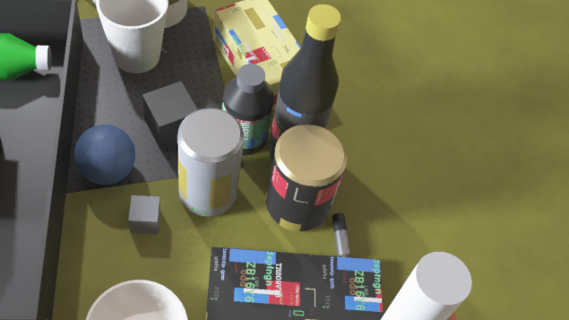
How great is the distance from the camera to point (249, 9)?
90.4cm

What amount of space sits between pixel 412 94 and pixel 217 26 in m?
0.263

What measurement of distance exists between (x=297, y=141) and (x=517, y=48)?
414 mm

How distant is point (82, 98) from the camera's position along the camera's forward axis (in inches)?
34.38

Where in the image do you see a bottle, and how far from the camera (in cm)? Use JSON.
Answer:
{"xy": [308, 77], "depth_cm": 72.0}

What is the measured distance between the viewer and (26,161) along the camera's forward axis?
815 millimetres

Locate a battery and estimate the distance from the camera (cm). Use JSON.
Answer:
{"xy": [340, 235], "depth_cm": 80.1}

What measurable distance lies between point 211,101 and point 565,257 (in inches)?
17.58

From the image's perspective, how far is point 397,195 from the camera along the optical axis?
2.796 ft

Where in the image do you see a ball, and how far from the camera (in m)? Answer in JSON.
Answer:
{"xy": [105, 154], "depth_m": 0.764}

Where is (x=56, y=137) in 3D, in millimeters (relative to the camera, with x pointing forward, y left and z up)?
(753, 239, 23)

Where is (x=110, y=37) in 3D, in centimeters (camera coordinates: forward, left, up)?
(84.5, 20.5, 14.5)

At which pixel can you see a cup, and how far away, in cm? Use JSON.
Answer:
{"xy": [133, 11], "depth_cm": 89.4}

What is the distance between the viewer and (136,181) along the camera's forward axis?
0.821 metres

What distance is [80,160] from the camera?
0.771 metres

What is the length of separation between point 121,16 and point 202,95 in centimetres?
14.2

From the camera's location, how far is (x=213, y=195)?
76.5cm

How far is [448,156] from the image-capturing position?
890 millimetres
